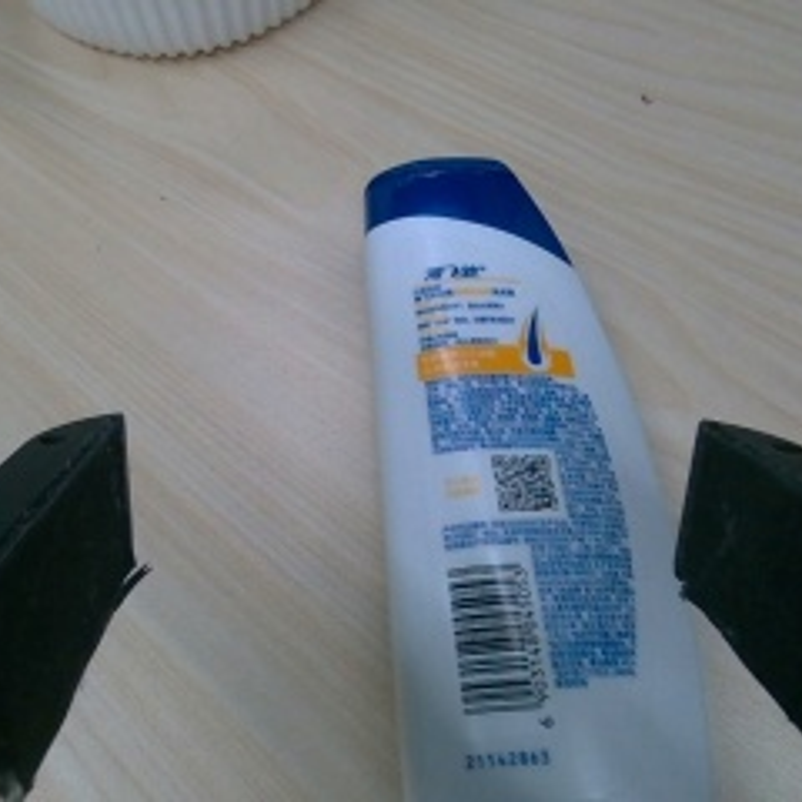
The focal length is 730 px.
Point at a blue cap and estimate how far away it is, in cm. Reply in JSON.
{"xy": [469, 192], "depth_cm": 18.7}
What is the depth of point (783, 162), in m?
0.230
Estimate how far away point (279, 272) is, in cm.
22.5
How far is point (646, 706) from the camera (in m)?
0.128
